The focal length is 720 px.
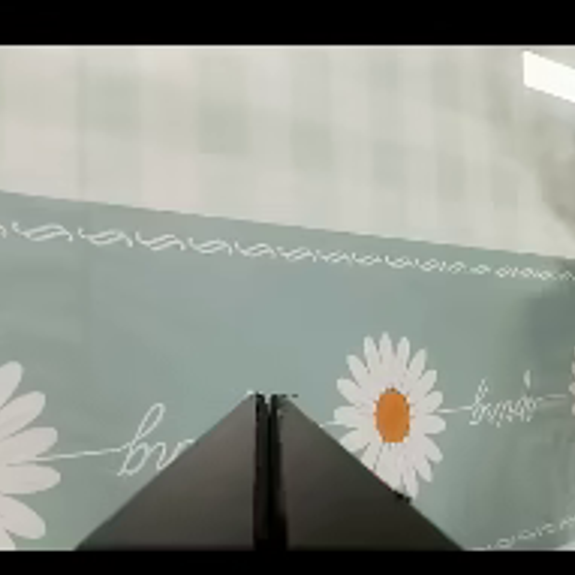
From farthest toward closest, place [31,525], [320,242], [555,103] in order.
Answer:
1. [555,103]
2. [320,242]
3. [31,525]

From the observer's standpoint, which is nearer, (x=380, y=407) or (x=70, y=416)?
(x=70, y=416)

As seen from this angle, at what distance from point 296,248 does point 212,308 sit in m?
0.081

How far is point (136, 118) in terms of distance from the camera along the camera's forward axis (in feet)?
1.351

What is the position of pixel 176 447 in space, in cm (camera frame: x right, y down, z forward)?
(-6.2, 8.9, 40.0)

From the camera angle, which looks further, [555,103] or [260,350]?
[555,103]

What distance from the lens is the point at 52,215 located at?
37.1cm

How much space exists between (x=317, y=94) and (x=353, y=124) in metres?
0.038

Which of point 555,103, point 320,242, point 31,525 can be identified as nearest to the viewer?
point 31,525

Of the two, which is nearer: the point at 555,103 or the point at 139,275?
the point at 139,275

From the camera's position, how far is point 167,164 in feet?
1.381

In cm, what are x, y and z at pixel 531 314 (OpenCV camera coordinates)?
(21.9, 2.4, 65.2)

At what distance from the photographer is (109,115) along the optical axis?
0.401 meters

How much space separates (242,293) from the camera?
0.444 metres

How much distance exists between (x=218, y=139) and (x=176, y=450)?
18.9 centimetres

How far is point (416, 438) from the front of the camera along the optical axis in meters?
0.531

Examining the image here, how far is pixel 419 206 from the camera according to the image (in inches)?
22.34

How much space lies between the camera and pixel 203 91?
44.5cm

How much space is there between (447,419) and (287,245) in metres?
0.197

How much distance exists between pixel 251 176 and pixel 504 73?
13.01 inches

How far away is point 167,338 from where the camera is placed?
40.6 centimetres

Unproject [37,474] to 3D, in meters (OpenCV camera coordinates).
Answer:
(-0.122, 0.091, 0.349)

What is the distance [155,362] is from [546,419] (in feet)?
1.312
